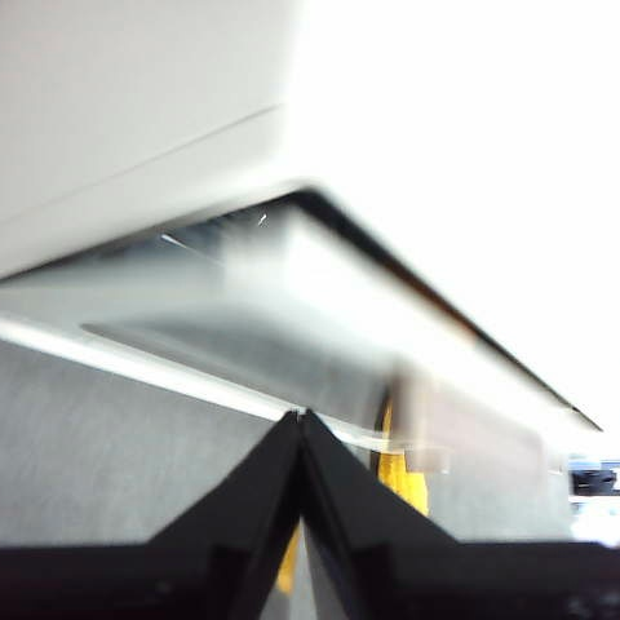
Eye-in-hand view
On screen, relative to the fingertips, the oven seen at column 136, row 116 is higher.
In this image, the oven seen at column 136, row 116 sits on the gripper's left.
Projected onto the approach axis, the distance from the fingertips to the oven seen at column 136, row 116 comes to 49 millimetres.
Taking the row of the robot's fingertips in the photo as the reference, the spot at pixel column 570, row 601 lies below it.
